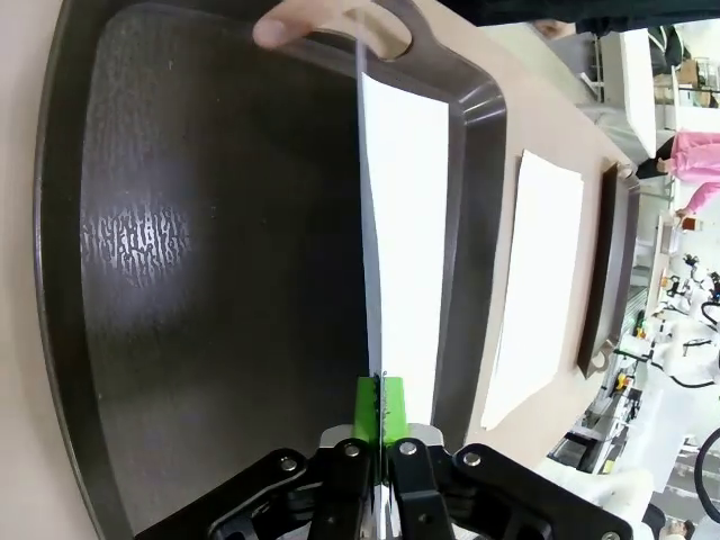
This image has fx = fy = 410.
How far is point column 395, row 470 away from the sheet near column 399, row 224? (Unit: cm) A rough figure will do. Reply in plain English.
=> As the crow flies, point column 395, row 470 to the sheet near column 399, row 224 is 18cm.
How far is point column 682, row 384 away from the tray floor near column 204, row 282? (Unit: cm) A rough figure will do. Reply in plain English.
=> As the crow flies, point column 682, row 384 to the tray floor near column 204, row 282 is 267cm.
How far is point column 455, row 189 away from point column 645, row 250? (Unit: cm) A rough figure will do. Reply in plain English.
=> As the crow flies, point column 455, row 189 to point column 645, row 250 is 211cm.
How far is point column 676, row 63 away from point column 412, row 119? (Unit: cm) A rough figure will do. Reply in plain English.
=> As the crow flies, point column 676, row 63 to point column 412, row 119 is 405cm.
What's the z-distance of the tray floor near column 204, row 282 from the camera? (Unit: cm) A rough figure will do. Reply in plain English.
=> Measured from the camera, the tray floor near column 204, row 282 is 17cm away.
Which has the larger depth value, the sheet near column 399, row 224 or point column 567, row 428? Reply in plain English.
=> Between the sheet near column 399, row 224 and point column 567, row 428, the one lying at greater depth is point column 567, row 428.
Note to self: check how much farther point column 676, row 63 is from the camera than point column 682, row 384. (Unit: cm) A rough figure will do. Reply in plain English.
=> From the camera, point column 676, row 63 is more distant than point column 682, row 384 by 59cm.
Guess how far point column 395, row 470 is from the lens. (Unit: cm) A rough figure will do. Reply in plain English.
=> From the look of it, point column 395, row 470 is 9cm from the camera.
